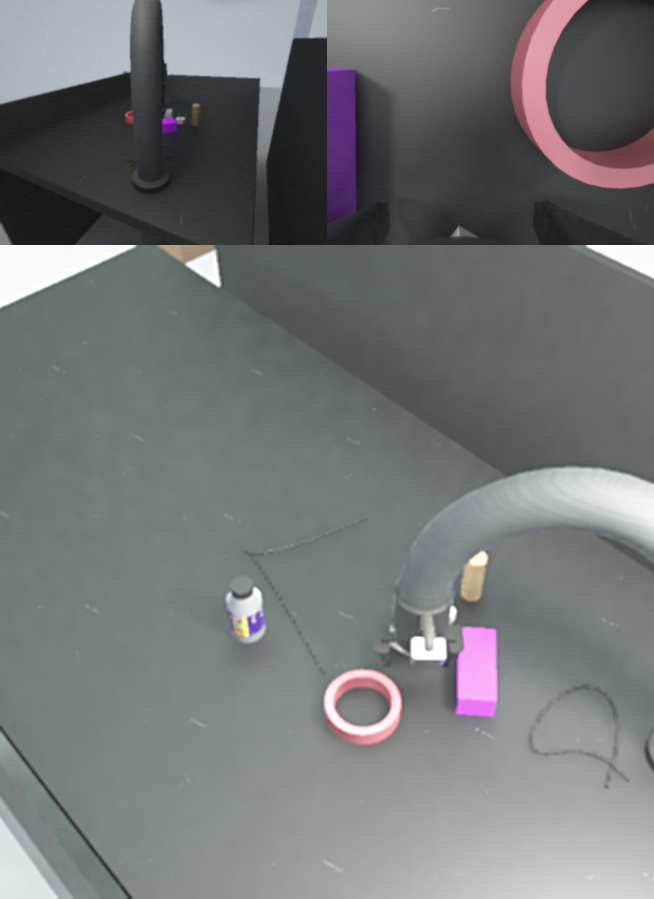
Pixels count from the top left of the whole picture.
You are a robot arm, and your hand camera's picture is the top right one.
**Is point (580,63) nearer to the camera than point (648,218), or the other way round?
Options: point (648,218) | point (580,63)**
point (580,63)

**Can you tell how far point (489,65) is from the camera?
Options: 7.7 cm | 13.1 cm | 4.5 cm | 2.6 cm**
13.1 cm

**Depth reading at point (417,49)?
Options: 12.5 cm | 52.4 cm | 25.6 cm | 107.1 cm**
12.5 cm

